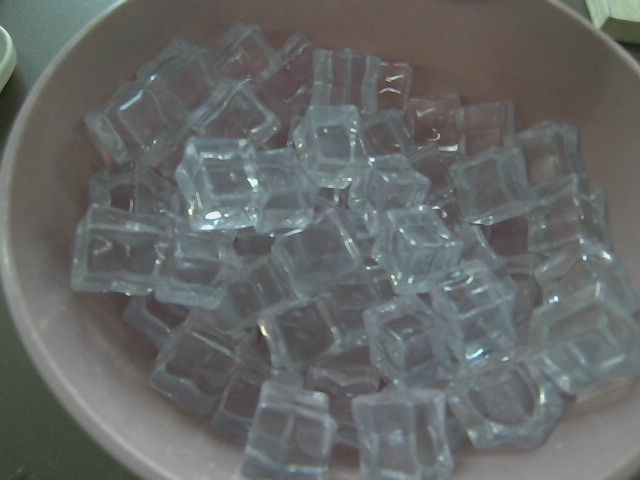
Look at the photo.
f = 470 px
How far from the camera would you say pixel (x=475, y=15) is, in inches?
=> 7.8 in
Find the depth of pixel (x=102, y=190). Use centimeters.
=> 16.9 cm
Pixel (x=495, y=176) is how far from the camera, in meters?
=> 0.192 m
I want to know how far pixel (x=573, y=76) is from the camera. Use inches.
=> 7.6 in
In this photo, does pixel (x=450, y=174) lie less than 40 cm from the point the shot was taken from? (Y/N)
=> Y
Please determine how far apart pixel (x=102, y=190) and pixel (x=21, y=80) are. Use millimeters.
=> 151 mm
